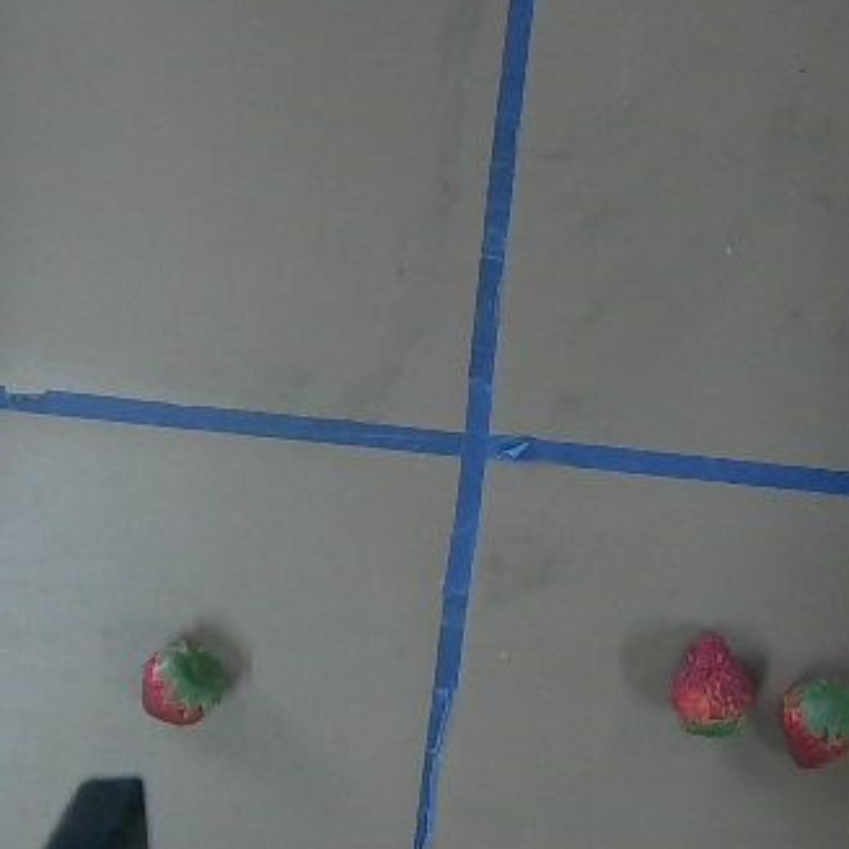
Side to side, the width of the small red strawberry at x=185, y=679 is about 1.3 inches.
